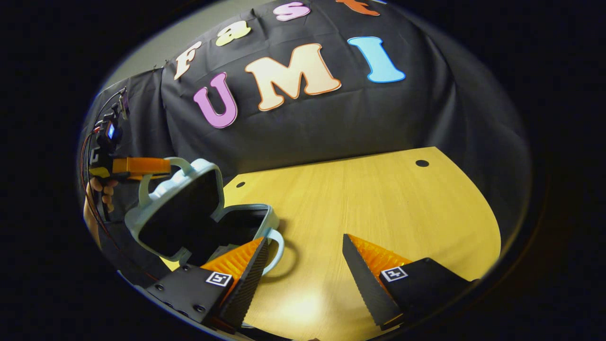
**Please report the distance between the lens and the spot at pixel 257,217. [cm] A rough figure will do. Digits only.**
44

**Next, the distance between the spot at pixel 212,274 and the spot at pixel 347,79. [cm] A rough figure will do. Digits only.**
74

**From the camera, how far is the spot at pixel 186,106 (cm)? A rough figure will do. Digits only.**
65

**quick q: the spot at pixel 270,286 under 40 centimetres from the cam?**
Yes.

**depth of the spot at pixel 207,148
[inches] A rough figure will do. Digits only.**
32

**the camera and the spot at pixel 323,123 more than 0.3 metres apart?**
Yes.

